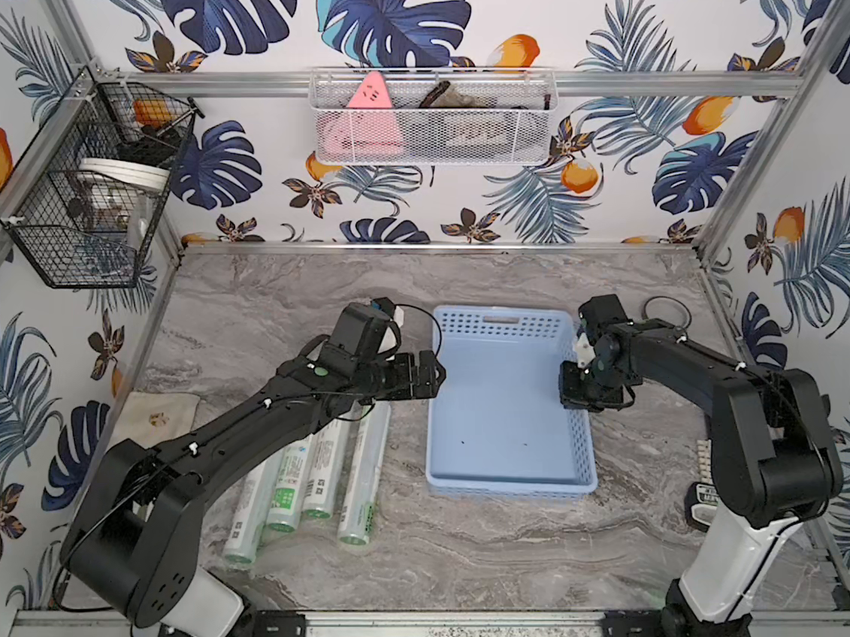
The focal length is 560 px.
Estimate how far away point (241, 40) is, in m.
0.91
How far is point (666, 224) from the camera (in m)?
1.24
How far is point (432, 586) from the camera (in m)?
0.81
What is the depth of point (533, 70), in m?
0.95
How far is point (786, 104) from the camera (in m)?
0.97
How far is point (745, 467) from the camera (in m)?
0.51
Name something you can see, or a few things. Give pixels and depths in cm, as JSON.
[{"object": "brown brush in basket", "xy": [442, 95], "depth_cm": 92.3}, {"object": "white bowl in basket", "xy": [141, 173], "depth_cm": 81.4}, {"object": "pink triangular item", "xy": [373, 91], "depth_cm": 90.0}]
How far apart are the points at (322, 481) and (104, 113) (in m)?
0.71
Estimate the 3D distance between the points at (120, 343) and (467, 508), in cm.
72.0
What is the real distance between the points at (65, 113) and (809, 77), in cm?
119.6
